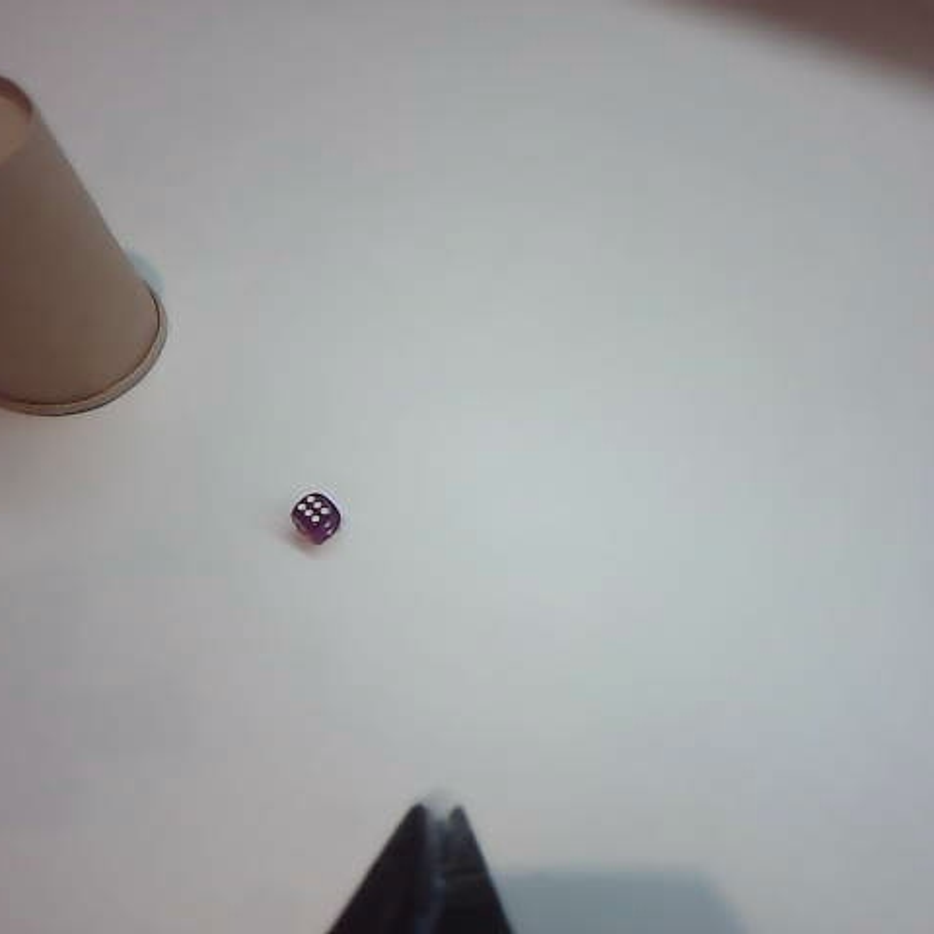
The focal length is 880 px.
Is the purple die at (318, 514) at a distance of less than 8.3 cm from the tips of the gripper fingers? Answer yes or no.
Answer:
no
